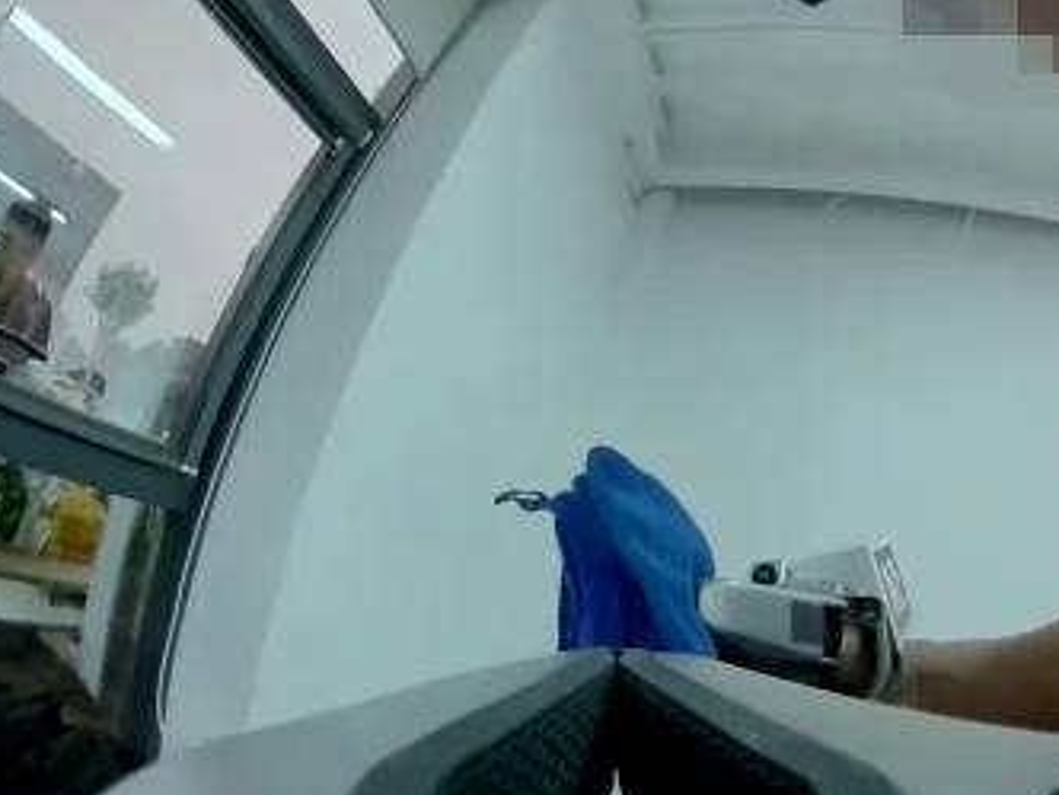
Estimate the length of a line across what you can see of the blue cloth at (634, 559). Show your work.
True size ≈ 6.8 cm
Opposite edges: (561, 589), (700, 533)
Size in the image = √((700 − 561)² + (589 − 533)²) = 150 px
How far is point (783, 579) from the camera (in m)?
0.286
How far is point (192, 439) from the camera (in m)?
0.692
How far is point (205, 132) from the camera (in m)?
0.631
